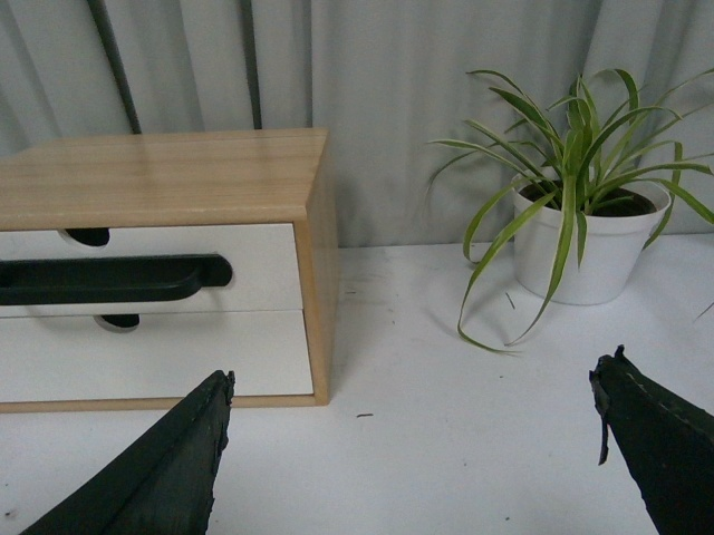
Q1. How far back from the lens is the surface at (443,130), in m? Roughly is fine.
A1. Roughly 0.62m.

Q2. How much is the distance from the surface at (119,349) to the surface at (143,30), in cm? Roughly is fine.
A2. Roughly 39cm.

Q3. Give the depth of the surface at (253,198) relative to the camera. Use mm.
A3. Roughly 343mm.

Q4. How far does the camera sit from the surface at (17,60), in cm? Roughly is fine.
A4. Roughly 55cm.

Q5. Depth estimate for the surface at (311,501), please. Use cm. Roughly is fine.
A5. Roughly 36cm.

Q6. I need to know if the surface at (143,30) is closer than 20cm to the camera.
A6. No.

